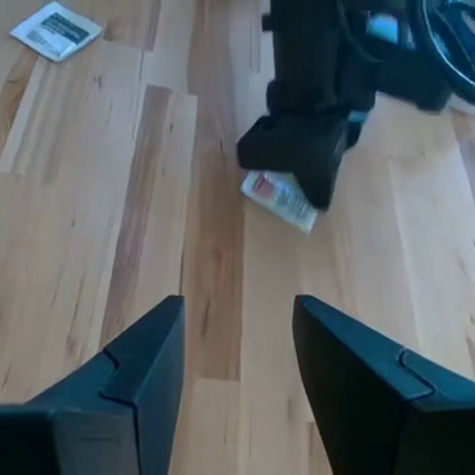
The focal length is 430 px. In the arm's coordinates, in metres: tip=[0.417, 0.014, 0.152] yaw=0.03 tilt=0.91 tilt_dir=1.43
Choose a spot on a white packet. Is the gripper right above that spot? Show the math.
White packet: at (54, 32)
Spot straight below the gripper: (158, 409)
Gap right in the image ~ -0.105 m
Gap up in the image ~ 0.285 m
Image right, in the arm's axes = (cos(yaw), sin(yaw)) = (cos(0.03), sin(0.03)) = (1.000, 0.030)
Image up, in the arm's axes = (-sin(yaw), cos(yaw)) = (-0.030, 1.000)
Move = gap right * image right + gap up * image up = -0.105 * (1.000, 0.030) + 0.285 * (-0.030, 1.000) = (-0.114, 0.282) m
New position = tip + move = (0.417, 0.014) + (-0.114, 0.282) = (0.303, 0.296) m
Length of the move = sqrt((-0.114)**2 + 0.282**2) = 0.304 m
Lined up (within 0.02 m)? 0.304 >= 0.02, so no
